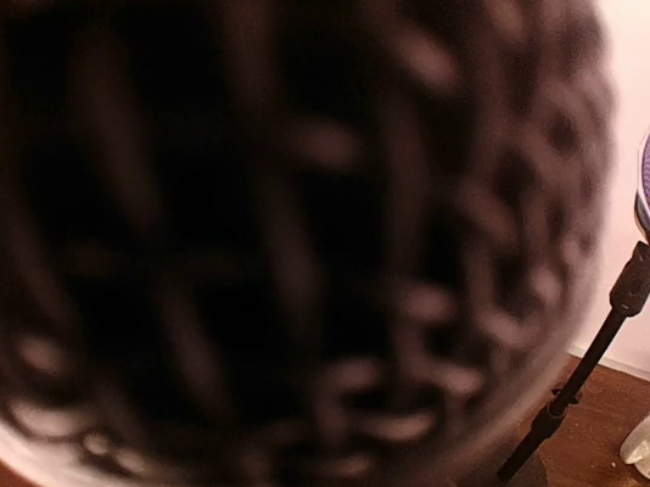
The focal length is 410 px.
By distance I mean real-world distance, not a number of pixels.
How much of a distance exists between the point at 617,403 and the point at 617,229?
231 millimetres

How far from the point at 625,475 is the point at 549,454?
0.109m

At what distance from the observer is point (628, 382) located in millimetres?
454

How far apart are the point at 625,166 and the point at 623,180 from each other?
0.73 inches

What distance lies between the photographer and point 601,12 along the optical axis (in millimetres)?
330

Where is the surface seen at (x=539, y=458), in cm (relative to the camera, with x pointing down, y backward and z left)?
(23.2, -36.7, -23.7)

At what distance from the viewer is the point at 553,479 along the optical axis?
1.173 feet

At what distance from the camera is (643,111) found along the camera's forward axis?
355mm

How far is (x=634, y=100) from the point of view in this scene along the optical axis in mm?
354

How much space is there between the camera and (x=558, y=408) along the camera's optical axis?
26.9 centimetres

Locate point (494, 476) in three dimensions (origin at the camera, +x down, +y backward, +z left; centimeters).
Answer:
(23.7, -35.3, -17.7)

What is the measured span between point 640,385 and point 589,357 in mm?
368

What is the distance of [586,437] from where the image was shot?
395 millimetres

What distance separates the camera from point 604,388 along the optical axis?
0.452 m

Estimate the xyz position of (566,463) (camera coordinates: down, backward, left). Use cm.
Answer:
(24.8, -37.1, -27.9)

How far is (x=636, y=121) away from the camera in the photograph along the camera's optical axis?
365mm

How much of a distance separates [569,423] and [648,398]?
15.4 cm
